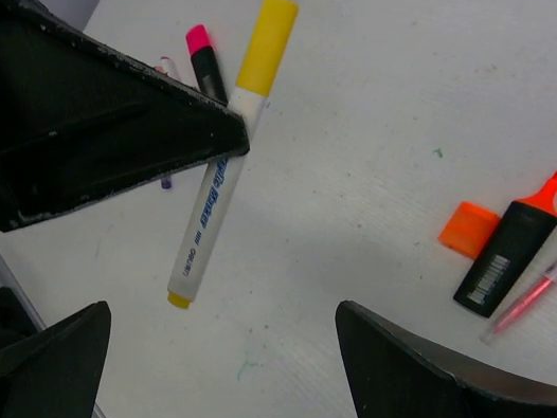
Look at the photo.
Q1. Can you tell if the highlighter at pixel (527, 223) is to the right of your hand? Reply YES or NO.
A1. YES

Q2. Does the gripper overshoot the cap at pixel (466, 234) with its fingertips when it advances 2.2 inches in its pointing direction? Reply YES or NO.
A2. NO

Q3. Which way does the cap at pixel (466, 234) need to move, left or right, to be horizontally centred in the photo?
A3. left

